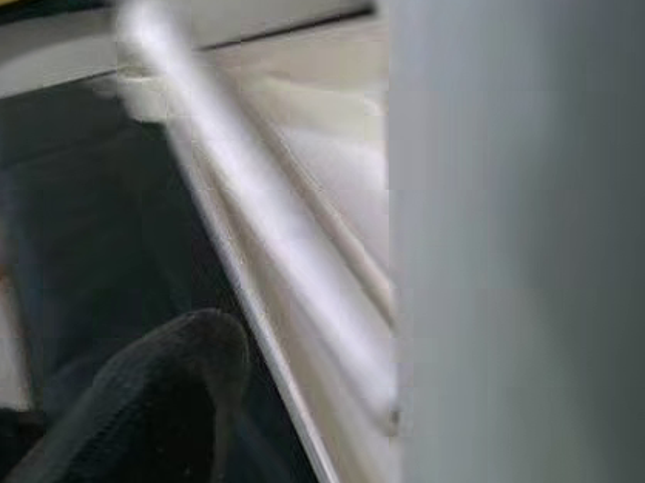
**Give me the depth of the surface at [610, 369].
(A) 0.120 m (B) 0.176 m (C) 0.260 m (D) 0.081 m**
(D) 0.081 m

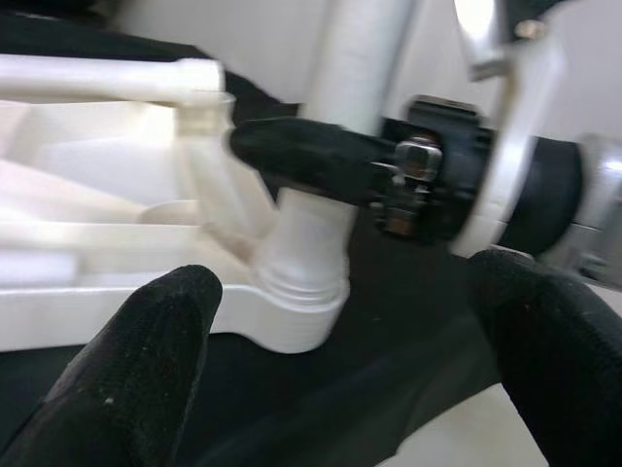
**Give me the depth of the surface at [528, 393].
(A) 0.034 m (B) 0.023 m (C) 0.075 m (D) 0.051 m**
(C) 0.075 m

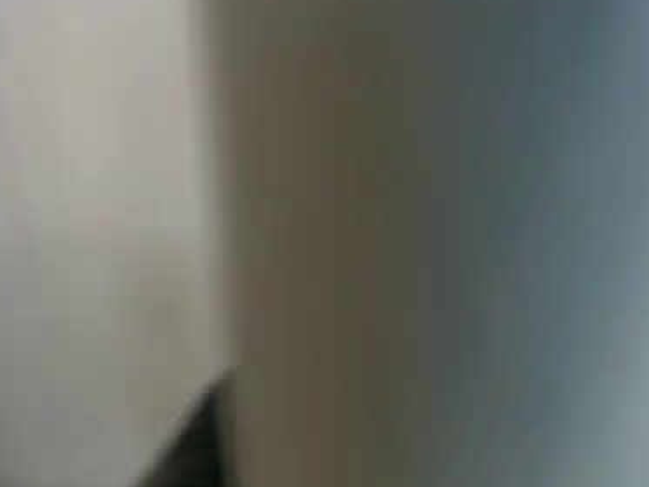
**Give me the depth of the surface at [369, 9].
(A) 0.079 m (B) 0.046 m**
(A) 0.079 m

